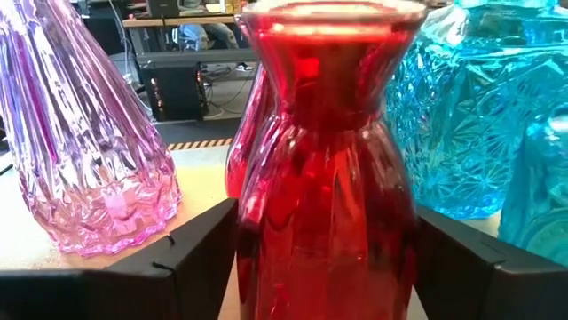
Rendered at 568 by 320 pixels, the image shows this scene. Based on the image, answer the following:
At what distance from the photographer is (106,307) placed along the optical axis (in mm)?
39

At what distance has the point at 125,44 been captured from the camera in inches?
107.14

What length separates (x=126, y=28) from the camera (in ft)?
8.296

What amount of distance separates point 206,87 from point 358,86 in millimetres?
3307

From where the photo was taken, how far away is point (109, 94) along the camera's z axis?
0.126 meters

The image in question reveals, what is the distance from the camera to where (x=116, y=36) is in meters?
2.956

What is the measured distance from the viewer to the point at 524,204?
0.302ft

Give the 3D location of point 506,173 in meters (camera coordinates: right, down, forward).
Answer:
(0.099, 0.007, 0.130)

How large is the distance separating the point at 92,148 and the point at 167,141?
2399 mm

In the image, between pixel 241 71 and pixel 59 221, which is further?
pixel 241 71

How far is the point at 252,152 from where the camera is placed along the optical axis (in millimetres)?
87

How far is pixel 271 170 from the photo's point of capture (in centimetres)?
7.3

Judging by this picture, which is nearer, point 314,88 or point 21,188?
point 314,88

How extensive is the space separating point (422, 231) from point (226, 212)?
0.192 feet

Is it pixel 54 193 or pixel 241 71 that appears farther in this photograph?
pixel 241 71

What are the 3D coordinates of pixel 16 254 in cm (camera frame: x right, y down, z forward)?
(-13.5, 4.7, 14.1)

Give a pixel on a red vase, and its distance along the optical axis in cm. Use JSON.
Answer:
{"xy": [324, 204], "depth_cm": 6.9}

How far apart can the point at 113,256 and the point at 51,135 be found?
6.2 cm
